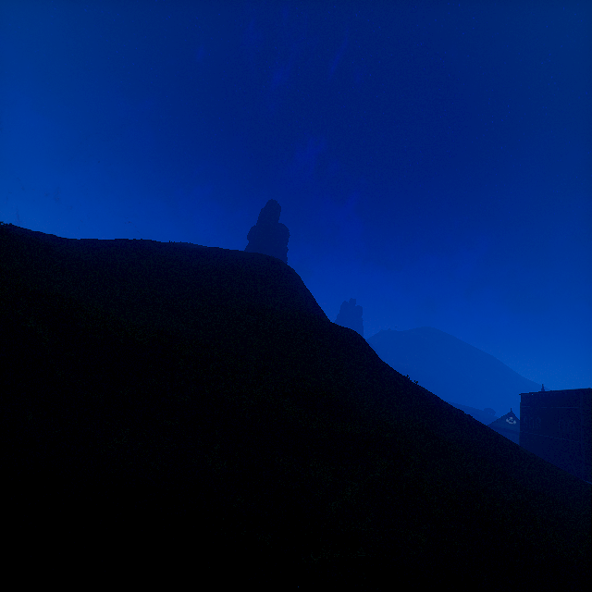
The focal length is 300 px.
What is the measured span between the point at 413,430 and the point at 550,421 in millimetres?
35569

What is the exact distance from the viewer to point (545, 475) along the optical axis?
23.8 meters

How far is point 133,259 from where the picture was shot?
104 feet

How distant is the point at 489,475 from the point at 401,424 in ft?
21.6

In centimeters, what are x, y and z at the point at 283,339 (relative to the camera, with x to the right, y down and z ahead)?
(-99, 340, 2339)

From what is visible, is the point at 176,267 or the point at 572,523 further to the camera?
the point at 176,267

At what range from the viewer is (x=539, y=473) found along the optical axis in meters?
24.1

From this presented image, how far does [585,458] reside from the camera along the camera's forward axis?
3469 centimetres

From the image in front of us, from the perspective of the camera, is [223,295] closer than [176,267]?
Yes

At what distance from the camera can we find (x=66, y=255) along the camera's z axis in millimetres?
23641

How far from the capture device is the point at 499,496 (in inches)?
660

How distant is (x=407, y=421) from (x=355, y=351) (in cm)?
838

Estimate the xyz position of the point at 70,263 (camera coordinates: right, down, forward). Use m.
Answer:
(-17.37, -2.53, 22.83)

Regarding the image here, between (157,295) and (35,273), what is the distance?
28.0ft

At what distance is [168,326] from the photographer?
62.5 ft

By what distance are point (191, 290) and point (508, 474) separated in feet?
97.8

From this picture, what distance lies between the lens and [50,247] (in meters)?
22.2

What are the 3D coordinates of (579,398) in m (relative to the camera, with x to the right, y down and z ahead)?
(35.38, 12.75, 36.94)

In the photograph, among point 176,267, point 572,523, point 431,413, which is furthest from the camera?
point 176,267

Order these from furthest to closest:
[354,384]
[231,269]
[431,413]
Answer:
1. [231,269]
2. [431,413]
3. [354,384]

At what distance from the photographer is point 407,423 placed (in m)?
22.0

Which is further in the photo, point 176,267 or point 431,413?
point 176,267

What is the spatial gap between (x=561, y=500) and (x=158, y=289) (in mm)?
33927
